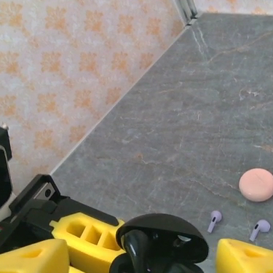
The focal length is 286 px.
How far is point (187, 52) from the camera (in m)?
0.698
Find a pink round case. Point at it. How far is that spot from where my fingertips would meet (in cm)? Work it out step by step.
Where the fingertips would meet: pixel (142, 251), depth ≈ 9.3 cm
Pink round case: pixel (258, 185), depth ≈ 39.5 cm
Forward = object depth - fingertip depth = 39.5 - 9.3 = 30.2 cm
Right of the fingertips ≈ 16.2 cm
Down from the fingertips ≈ 2.1 cm
Straight-line distance = √(forward² + right² + down²) = √(30.2² + 16.2² + 2.1²) = 34.3 cm
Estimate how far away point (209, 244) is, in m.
0.398
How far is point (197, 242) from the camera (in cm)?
13.7
